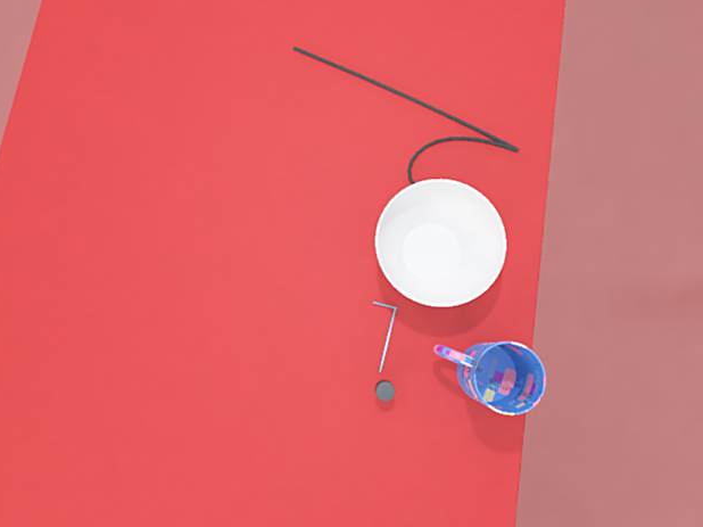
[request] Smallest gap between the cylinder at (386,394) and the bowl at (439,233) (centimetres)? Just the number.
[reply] 10.5
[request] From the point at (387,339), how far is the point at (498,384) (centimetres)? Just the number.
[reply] 14.8
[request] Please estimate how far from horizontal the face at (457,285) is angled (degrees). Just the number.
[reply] 53
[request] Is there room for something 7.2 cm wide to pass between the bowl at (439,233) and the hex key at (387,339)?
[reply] no
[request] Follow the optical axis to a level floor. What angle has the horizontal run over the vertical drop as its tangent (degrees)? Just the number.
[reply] 9
